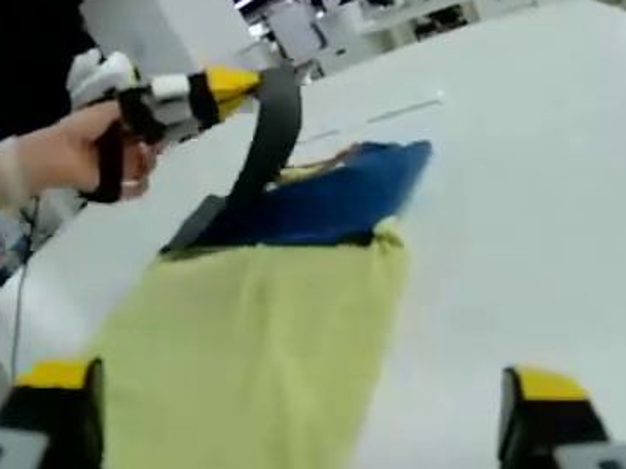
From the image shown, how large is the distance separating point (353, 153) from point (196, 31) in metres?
2.89

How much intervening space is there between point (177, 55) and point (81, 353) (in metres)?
2.86

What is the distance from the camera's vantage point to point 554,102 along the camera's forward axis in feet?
0.93

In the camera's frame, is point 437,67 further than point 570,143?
Yes

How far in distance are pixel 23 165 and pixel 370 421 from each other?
12.97 inches

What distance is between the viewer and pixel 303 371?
21.7 centimetres

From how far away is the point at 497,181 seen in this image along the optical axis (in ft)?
0.84

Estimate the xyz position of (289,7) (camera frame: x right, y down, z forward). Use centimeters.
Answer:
(-15.3, -161.5, 220.5)

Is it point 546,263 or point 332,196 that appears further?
point 332,196

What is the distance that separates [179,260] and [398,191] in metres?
0.28

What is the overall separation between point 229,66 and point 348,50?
1.16 metres

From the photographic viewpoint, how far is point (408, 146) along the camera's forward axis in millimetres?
365

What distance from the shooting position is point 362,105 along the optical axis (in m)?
0.63

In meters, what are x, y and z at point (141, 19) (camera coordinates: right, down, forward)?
(-1.476, -1.826, 2.444)

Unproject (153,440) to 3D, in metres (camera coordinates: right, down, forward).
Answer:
(-0.117, 0.160, 0.222)

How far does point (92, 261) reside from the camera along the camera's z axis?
683 millimetres

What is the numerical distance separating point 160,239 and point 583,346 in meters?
0.56

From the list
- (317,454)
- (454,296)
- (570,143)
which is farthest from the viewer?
(570,143)

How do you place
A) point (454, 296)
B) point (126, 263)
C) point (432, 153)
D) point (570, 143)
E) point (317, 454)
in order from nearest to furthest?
point (317, 454)
point (454, 296)
point (570, 143)
point (432, 153)
point (126, 263)

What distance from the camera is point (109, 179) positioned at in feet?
0.98

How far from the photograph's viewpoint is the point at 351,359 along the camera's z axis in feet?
0.68

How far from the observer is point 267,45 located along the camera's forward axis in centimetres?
262.7

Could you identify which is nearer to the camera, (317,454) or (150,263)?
(317,454)
